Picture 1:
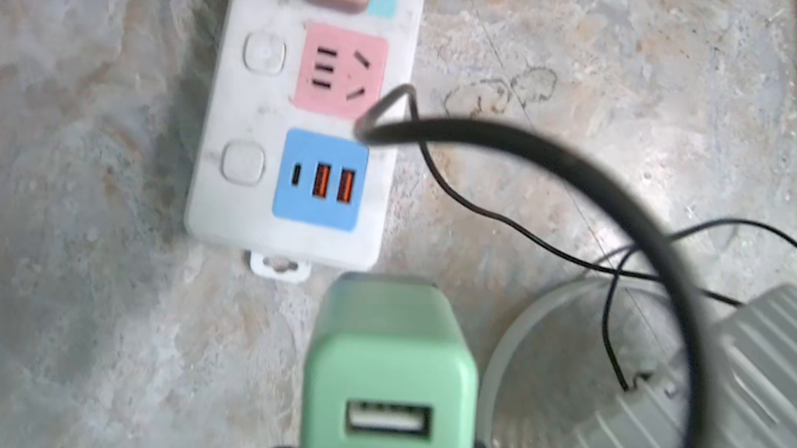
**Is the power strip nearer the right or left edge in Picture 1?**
Left.

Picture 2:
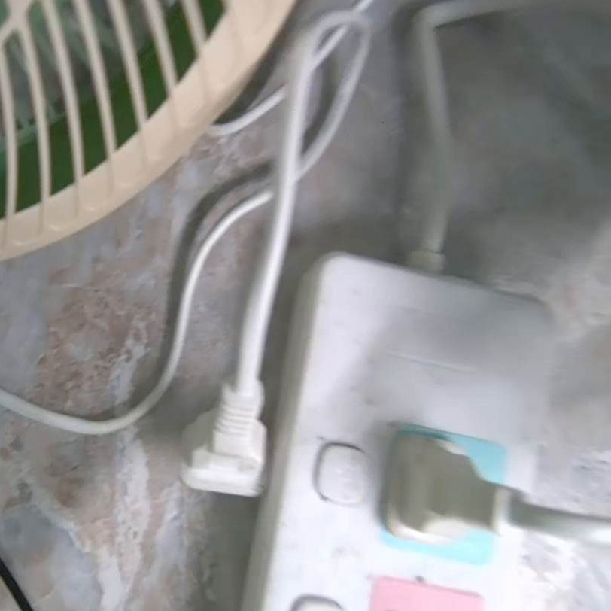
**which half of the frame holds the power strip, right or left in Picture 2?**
Right.

